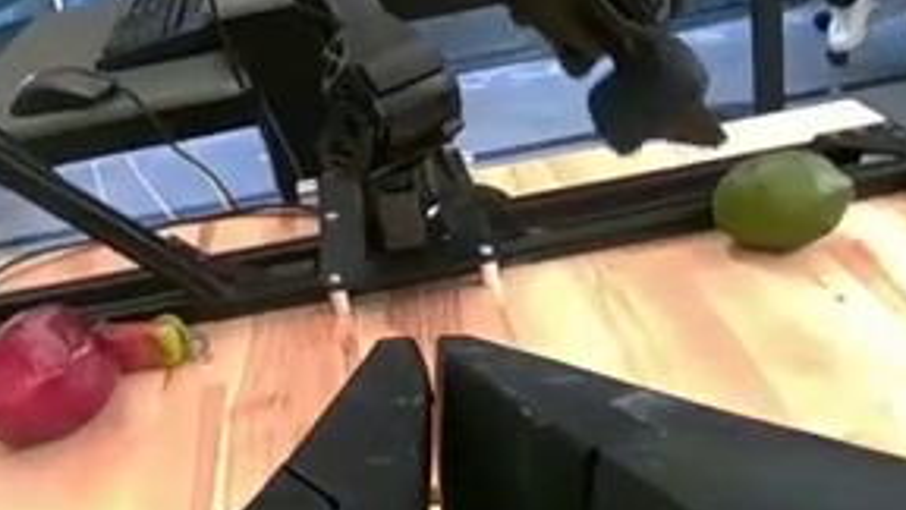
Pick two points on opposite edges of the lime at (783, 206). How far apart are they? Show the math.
True span ≈ 6.3 cm
Opposite edges: (783, 152), (783, 250)
Apparent span = 250 - 152 = 98 px
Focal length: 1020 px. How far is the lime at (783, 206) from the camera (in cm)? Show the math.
Distance from the camera = focal length × true span / apparent span = 1020 × 6.3 / 98 = 65.6 cm
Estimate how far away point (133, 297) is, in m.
0.74
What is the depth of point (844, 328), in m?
0.57
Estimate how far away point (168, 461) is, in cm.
57.9
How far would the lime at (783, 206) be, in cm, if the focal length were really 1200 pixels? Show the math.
Distance from the camera = focal length × true span / apparent span = 1200 × 6.3 / 98 = 77.1 cm
